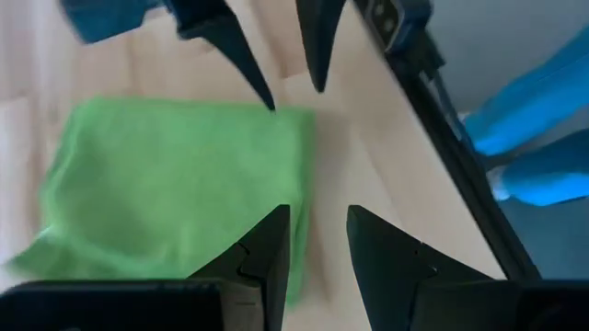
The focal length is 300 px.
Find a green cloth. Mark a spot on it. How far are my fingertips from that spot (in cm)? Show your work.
Where the fingertips would meet: at (324, 220), depth ≈ 11.0 cm
Green cloth: at (175, 170), depth ≈ 24.9 cm
Forward = object depth - fingertip depth = 24.9 - 11.0 = 13.9 cm
Right of the fingertips ≈ -11.2 cm
Down from the fingertips ≈ -1.7 cm
Total distance = √(forward² + right² + down²) = √(13.9² + (-11.2)² + (-1.7)²) = 17.9 cm
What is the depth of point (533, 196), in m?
0.22
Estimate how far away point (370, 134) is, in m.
0.25
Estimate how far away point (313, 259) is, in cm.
21.9
